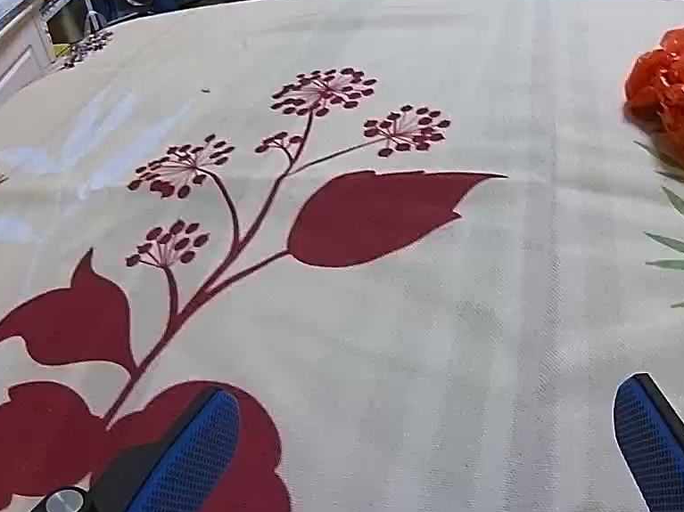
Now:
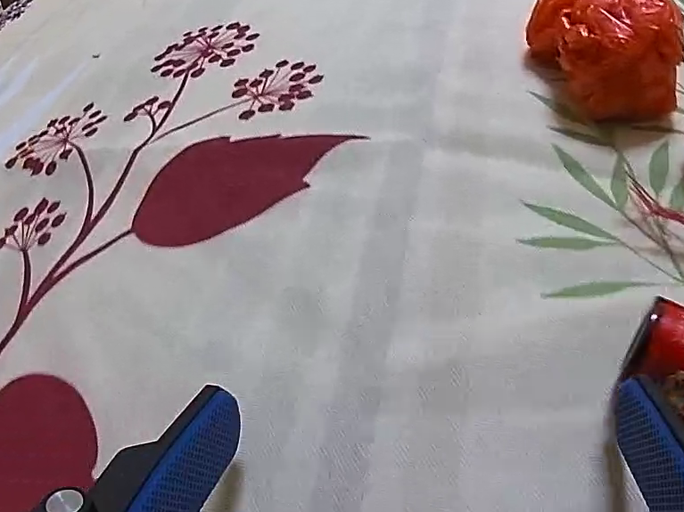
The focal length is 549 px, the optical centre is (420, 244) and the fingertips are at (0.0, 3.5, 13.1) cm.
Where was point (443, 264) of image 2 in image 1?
[590, 282]
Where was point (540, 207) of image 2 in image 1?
[660, 236]
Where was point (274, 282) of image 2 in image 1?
[445, 299]
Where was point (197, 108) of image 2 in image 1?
[332, 144]
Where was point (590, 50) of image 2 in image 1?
out of view
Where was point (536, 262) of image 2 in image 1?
[663, 280]
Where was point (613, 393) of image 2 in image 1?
out of view
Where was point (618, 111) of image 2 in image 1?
out of view
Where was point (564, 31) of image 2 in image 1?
[664, 89]
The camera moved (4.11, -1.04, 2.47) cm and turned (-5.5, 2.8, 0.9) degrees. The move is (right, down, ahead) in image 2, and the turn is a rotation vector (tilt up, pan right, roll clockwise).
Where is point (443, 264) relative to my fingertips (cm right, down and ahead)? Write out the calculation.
Same point in image 1: (590, 282)
Lens distortion: small
Without the rotation = (590, 282) rotated by (5.5, -2.8, -0.9) degrees = (561, 227)
Shift in x = 561 - 443 = 118 px
Pixels from centre = 561 - 420 = 141 px
Depth = (focal length * move right - pixels from centre * move ahead) / shift = (549 * 4.11 - 141 * 2.47) / 118 = (2256.39 - 348.27) / 118 = 1908.12 / 118 = 16.2 cm
Right of the camera = (x - centre x) * depth / focal length = (443 - 420) * 16.2 / 549 = 0.7 cm
Down from the camera = (y - centre y) * depth / focal length = (264 - 244) * 16.2 / 549 = 0.6 cm
Offset = (right, down, depth) - fingertips = (0.7, 0.6, 16.2) - (0.0, 3.5, 13.1) = (0.7, -2.9, 3.1) cm
Between the fingers? no
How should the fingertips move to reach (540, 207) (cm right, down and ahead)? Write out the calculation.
Same point in image 1: (660, 236)
Lens distortion: too large to triangulate
Depth ≈ 16.4 cm
Right of the camera = (x - centre x) * depth / focal length = (540 - 420) * 16.4 / 549 = 3.6 cm
Down from the camera = (y - centre y) * depth / focal length = (207 - 244) * 16.4 / 549 = -1.1 cm
Offset = (right, down, depth) - fingertips = (3.6, -1.1, 16.4) - (0.0, 3.5, 13.1) = (3.6, -4.6, 3.3) cm
Between the fingers? no
